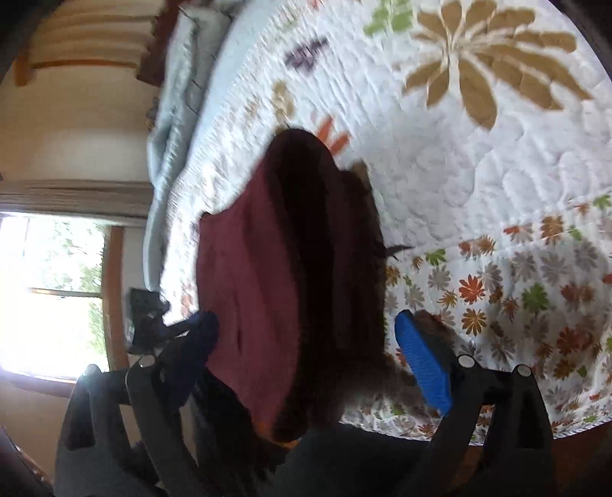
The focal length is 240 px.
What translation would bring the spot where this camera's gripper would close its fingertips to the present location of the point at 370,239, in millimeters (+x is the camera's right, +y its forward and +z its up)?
(47, 48, 46)

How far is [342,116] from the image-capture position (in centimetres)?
21.0

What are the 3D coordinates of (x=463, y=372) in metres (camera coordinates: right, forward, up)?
(0.064, 0.071, -0.050)

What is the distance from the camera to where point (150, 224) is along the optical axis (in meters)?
1.033

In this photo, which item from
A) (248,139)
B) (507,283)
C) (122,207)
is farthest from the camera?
(122,207)

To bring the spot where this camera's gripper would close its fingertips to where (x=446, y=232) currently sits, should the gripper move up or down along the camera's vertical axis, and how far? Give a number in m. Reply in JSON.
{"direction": "up", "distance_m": 0.048}

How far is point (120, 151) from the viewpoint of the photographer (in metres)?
1.519

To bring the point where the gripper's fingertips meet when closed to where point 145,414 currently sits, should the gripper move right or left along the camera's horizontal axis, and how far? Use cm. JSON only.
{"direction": "left", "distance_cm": 4.8}

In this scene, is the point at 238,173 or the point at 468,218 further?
the point at 238,173

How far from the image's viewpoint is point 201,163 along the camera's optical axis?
29.21 inches

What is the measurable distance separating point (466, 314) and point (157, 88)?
2507mm

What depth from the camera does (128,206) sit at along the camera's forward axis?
1.435 metres

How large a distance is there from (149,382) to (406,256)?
0.160 m

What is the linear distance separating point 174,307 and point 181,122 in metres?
0.874

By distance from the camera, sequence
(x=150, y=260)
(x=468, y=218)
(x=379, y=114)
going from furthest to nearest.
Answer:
(x=150, y=260)
(x=379, y=114)
(x=468, y=218)

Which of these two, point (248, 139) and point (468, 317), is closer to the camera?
point (468, 317)

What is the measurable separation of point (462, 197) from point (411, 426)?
17.5 centimetres

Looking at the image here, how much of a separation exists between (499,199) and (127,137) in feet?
8.699

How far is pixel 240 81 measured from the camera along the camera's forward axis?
20.30 inches

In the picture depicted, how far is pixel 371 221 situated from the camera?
6.97 inches

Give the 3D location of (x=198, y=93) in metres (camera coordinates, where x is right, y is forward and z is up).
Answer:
(-0.535, 0.867, 0.773)

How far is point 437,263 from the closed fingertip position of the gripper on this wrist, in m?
0.087

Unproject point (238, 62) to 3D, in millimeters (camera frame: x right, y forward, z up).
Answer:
(-235, 579, 642)

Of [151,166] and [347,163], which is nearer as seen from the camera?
[347,163]

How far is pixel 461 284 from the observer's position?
0.119 meters

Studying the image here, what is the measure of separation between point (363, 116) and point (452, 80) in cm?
9.3

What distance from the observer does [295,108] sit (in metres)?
0.281
